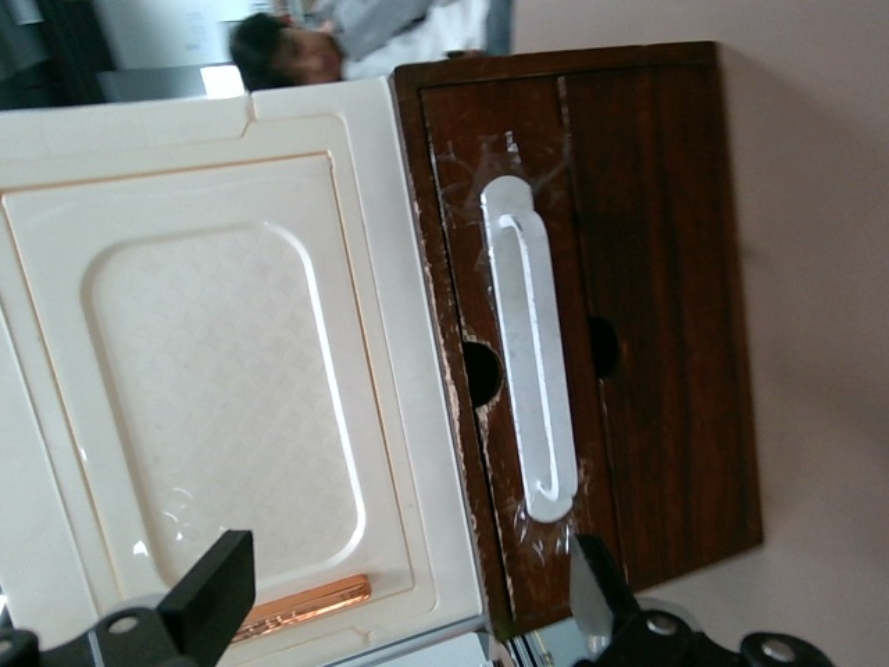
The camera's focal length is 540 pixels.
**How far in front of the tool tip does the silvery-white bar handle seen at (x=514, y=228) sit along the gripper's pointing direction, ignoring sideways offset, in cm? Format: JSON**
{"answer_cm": 15.2}

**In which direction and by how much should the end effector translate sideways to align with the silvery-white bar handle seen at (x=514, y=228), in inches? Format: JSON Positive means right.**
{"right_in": 2.0}

